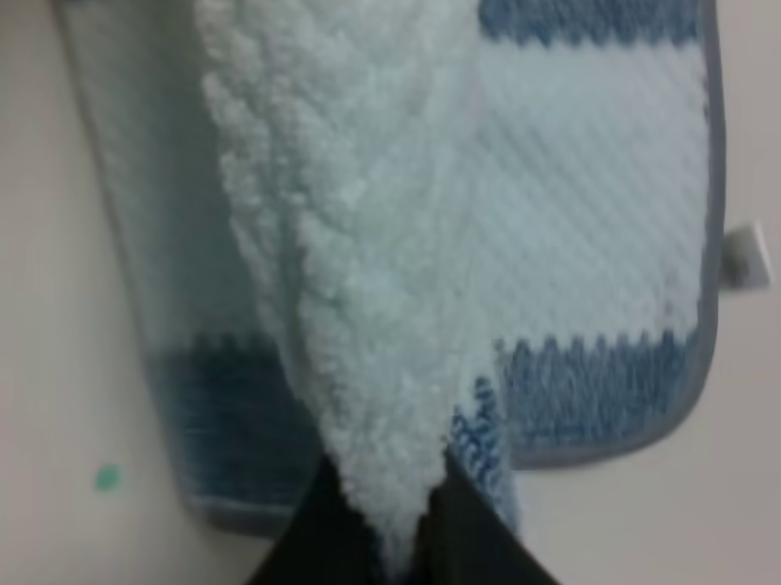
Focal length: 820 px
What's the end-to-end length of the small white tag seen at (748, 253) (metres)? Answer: 0.019 m
